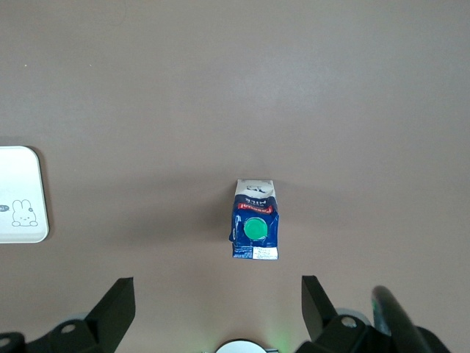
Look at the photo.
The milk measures 7.3 cm across.
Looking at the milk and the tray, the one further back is the tray.
